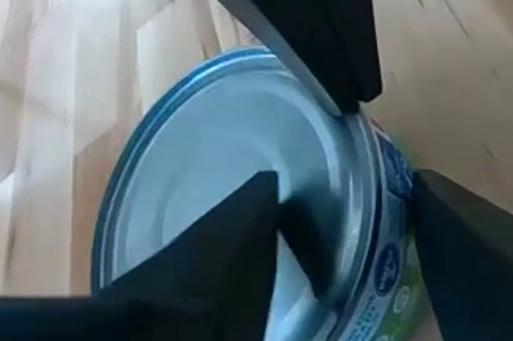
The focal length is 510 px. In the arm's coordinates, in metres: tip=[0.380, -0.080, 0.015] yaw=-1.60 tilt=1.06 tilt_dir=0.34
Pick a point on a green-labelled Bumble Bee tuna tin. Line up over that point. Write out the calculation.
Green-labelled Bumble Bee tuna tin: at (240, 123)
Spot straight below the gripper: (352, 196)
Error right in the picture ≈ -0.023 m
Error up in the picture ≈ 0.021 m
Picture right, in the arm's axes = (cos(yaw), sin(yaw)) = (cos(-1.60), sin(-1.60)) = (-0.029, -1.000)
Picture up, in the arm's axes = (-sin(yaw), cos(yaw)) = (1.000, -0.029)
Move = error right · picture right + error up · picture up = -0.023 · (-0.029, -1.000) + 0.021 · (1.000, -0.029) = (0.022, 0.022) m
Target = tip + move = (0.380, -0.080) + (0.022, 0.022) = (0.402, -0.058) m
Distance to move = √(0.022² + 0.022²) = 0.031 m
Lined up to begin with (within 0.02 m)? 0.031 ≥ 0.02, so no
